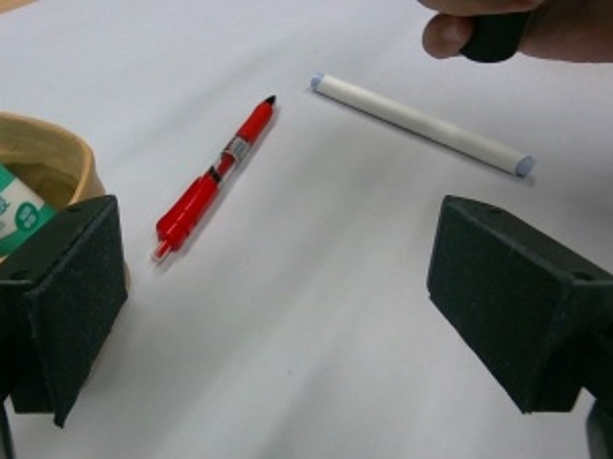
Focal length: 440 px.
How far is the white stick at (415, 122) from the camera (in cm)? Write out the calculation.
Actual size ≈ 14.5 cm
Endpoints: (311, 80), (531, 170)
Apparent size = √((531 − 311)² + (170 − 80)²) = 238 px
Depth = focal length × actual size ÷ apparent size = 440 × 14.5 ÷ 238 = 26.8 cm
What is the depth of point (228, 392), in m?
0.164
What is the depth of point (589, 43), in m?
0.198
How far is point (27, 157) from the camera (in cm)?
15.4
